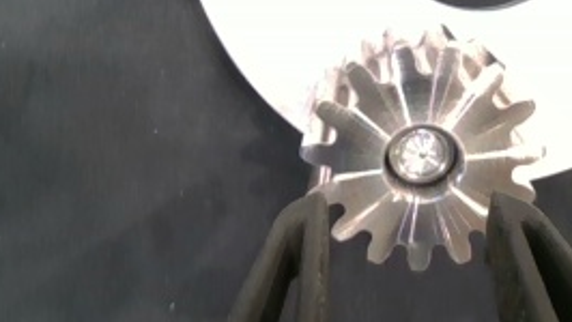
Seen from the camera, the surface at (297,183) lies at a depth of 19.0 centimetres.
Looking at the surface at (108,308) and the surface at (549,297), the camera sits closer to the surface at (549,297).
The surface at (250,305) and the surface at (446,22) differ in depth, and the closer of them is the surface at (250,305).
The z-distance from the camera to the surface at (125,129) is 18.9 centimetres.
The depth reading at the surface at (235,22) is 17.4 centimetres.
